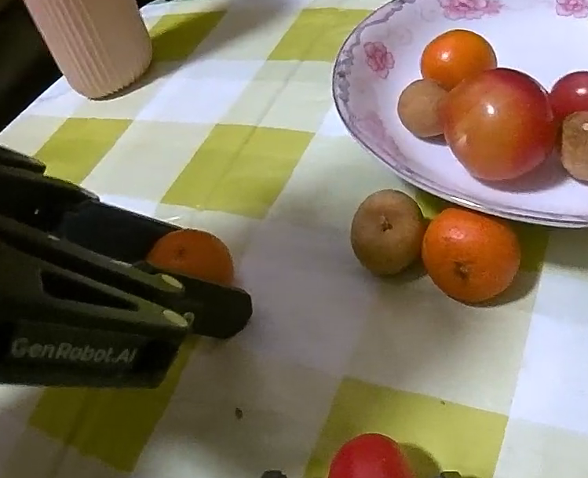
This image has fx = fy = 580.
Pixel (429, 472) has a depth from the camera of 16.4 cm.
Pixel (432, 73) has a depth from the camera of 24.6 cm.
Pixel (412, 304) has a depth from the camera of 20.4 cm.
